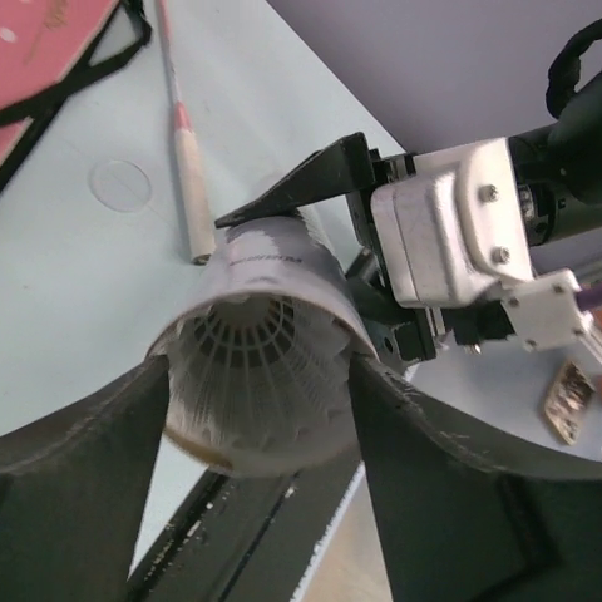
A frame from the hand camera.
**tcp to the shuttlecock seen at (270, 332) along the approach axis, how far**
around 3.5 cm

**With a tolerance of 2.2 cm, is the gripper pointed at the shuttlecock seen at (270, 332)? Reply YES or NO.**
NO

